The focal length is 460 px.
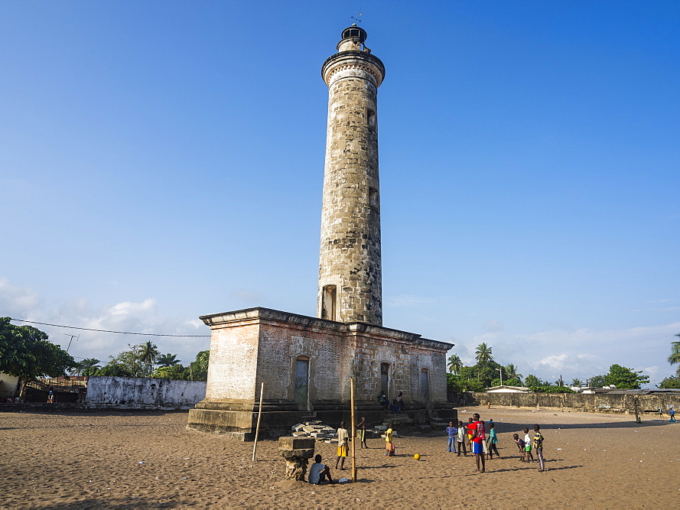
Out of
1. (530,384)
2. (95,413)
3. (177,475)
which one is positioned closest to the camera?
(177,475)

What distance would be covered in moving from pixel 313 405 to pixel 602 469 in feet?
30.0

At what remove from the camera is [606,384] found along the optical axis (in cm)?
6533

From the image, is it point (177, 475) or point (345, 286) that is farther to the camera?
point (345, 286)

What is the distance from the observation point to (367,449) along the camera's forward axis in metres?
14.2

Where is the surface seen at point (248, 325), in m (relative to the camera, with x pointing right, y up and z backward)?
(-3.14, -2.41, -15.89)

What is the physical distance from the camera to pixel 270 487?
905cm

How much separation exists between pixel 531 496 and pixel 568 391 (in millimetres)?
48303

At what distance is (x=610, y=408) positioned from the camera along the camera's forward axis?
1525 inches

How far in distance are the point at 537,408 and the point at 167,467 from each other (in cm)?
4035

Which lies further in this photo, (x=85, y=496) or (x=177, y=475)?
(x=177, y=475)

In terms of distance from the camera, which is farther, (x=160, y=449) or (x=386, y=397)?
(x=386, y=397)

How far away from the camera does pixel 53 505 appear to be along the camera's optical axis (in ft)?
24.0

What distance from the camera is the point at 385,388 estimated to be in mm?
19433

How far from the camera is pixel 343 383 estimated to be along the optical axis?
1794cm

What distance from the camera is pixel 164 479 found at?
930 centimetres

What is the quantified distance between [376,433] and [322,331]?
4181mm

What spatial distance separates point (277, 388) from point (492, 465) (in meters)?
7.20

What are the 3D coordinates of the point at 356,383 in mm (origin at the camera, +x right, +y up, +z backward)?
(663, -5005, -17943)

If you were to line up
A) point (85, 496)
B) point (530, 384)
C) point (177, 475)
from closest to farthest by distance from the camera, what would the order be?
point (85, 496) < point (177, 475) < point (530, 384)

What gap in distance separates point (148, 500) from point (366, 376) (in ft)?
37.3

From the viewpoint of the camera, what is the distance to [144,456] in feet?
37.8

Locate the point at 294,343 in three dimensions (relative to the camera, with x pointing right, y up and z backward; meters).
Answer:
(-1.62, -3.19, -16.62)
